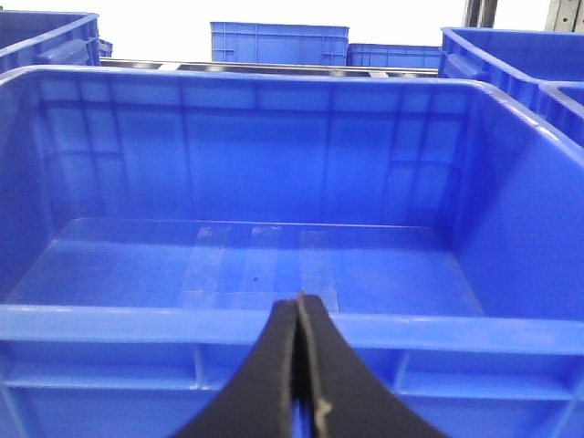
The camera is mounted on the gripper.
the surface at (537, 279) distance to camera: 29.8 cm.
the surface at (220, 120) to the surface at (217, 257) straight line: 12.5 cm.
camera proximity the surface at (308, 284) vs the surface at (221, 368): The surface at (221, 368).
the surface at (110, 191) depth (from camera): 44.3 cm.
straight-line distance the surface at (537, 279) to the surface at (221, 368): 22.5 cm.
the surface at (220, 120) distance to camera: 40.6 cm.
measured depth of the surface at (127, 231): 44.3 cm.
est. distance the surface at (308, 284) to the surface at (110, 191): 21.8 cm.
